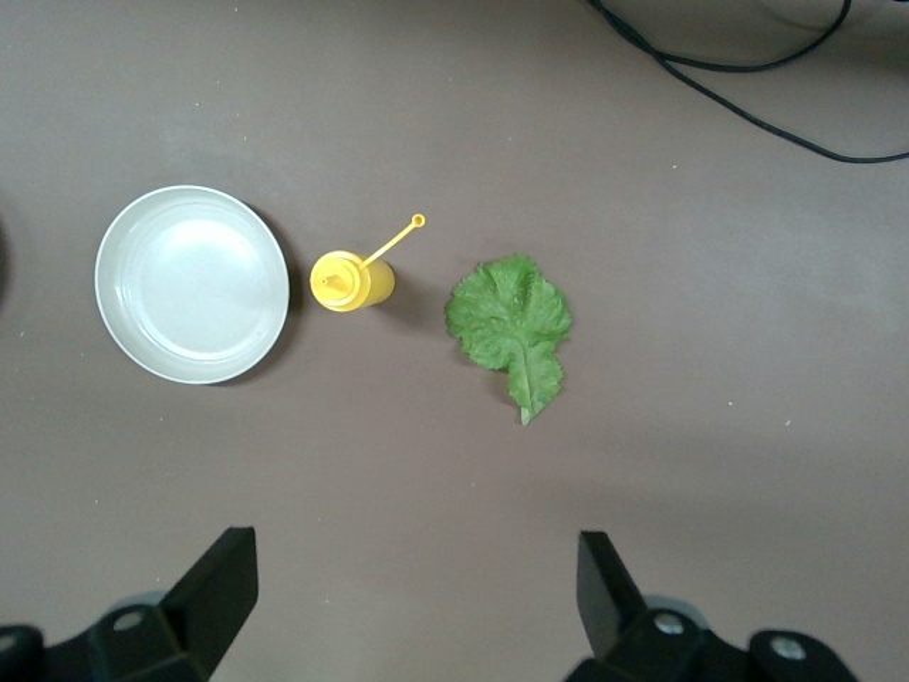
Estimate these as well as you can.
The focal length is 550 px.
alignment move for the lettuce leaf?
Answer: right 0.068m / up 0.037m
How much approach distance remains between the fingertips and the lettuce leaf?
Answer: about 0.390m
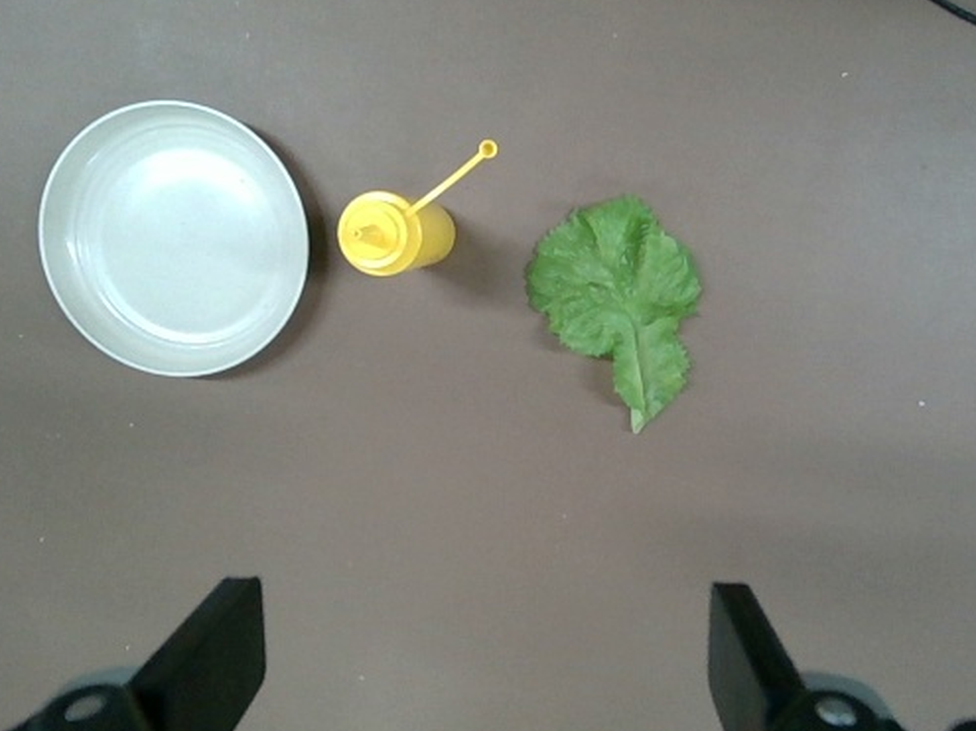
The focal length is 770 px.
alignment move for the lettuce leaf?
Answer: right 0.068m / up 0.038m
How much approach distance remains between the fingertips and the lettuce leaf?
Answer: about 0.389m
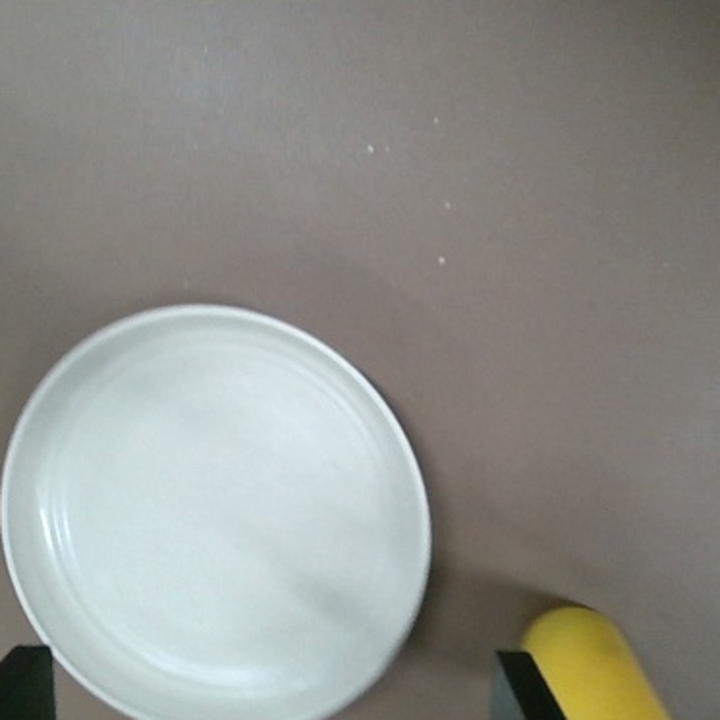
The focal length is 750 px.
alignment move for the yellow bottle seen at (x=610, y=699)?
Answer: right 0.112m / down 0.060m
How much approach distance remains between the fingertips and the yellow bottle seen at (x=610, y=699)?
Answer: about 0.093m
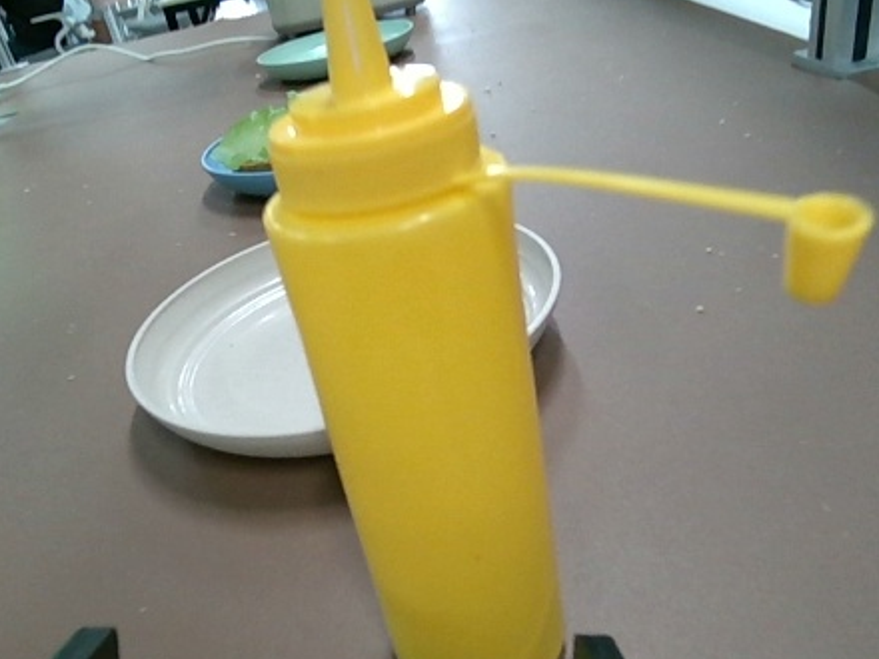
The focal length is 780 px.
alignment move for the bottle seen at (x=420, y=406)?
Answer: right 0.014m / up 0.055m
